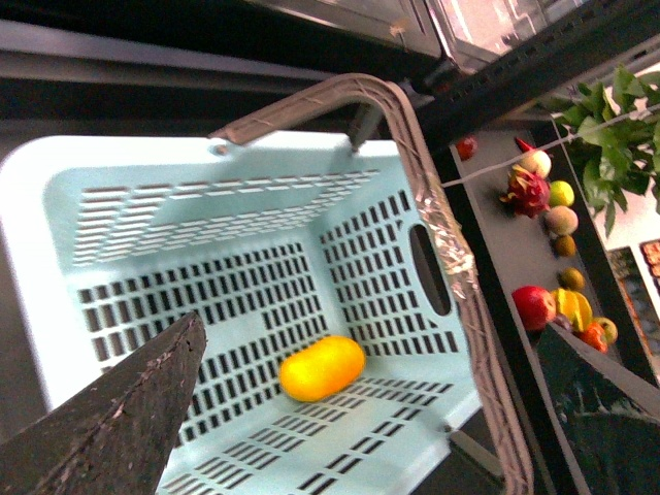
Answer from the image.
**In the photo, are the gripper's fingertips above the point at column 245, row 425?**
Yes.

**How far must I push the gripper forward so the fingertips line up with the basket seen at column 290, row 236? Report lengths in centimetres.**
40.1 centimetres from the fingertips.

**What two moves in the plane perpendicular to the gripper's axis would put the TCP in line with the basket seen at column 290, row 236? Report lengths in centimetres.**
It's 7.1 centimetres left and 19.0 centimetres down.

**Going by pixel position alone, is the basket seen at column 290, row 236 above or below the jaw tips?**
The basket seen at column 290, row 236 appears above the jaw tips in the picture.

